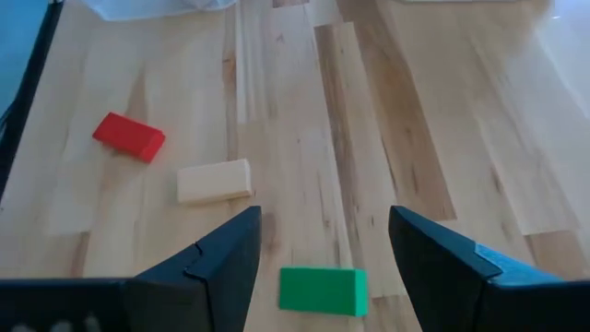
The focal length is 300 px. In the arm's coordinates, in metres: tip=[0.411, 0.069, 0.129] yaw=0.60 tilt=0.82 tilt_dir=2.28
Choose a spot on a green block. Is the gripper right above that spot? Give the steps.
Green block: pixel (322, 290)
Going straight down, the gripper lands at: (334, 264)
Offset right in the picture ≈ -0.010 m
Offset up in the picture ≈ -0.017 m
Picture right, in the arm's axes = (cos(yaw), sin(yaw)) = (cos(0.60), sin(0.60)) = (0.825, 0.565)
Picture up, in the arm's axes = (-sin(yaw), cos(yaw)) = (-0.565, 0.825)
Move = offset right * picture right + offset up * picture up = -0.010 * (0.825, 0.565) + (-0.017) * (-0.565, 0.825) = (0.001, -0.020) m
Target = tip + move = (0.411, 0.069) + (0.001, -0.020) = (0.412, 0.049) m
Distance to move = sqrt(0.001^2 + (-0.020)^2) = 0.02002 m
Lined up (within 0.02 m)? 0.02002 >= 0.02, so no
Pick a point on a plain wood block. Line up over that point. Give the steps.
Plain wood block: pixel (214, 181)
Going straight down, the gripper lands at: (334, 264)
Offset right in the picture ≈ -0.099 m
Offset up in the picture ≈ 0.069 m
Picture right, in the arm's axes = (cos(yaw), sin(yaw)) = (cos(0.60), sin(0.60)) = (0.825, 0.565)
Picture up, in the arm's axes = (-sin(yaw), cos(yaw)) = (-0.565, 0.825)
Move = offset right * picture right + offset up * picture up = -0.099 * (0.825, 0.565) + 0.069 * (-0.565, 0.825) = (-0.121, 0.001) m
Target = tip + move = (0.411, 0.069) + (-0.121, 0.001) = (0.290, 0.070) m
Distance to move = sqrt((-0.121)^2 + 0.001^2) = 0.121 m
Lined up before the move (within 0.02 m)? 0.121 >= 0.02, so no
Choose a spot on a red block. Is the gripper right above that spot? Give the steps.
Red block: pixel (129, 136)
Going straight down, the gripper lands at: (334, 264)
Offset right in the picture ≈ -0.188 m
Offset up in the picture ≈ 0.115 m
Picture right, in the arm's axes = (cos(yaw), sin(yaw)) = (cos(0.60), sin(0.60)) = (0.825, 0.565)
Picture up, in the arm's axes = (-sin(yaw), cos(yaw)) = (-0.565, 0.825)
Move = offset right * picture right + offset up * picture up = -0.188 * (0.825, 0.565) + 0.115 * (-0.565, 0.825) = (-0.220, -0.011) m
Target = tip + move = (0.411, 0.069) + (-0.220, -0.011) = (0.191, 0.058) m
Distance to move = sqrt((-0.220)^2 + (-0.011)^2) = 0.220 m
Lined up (within 0.02 m)? 0.220 >= 0.02, so no
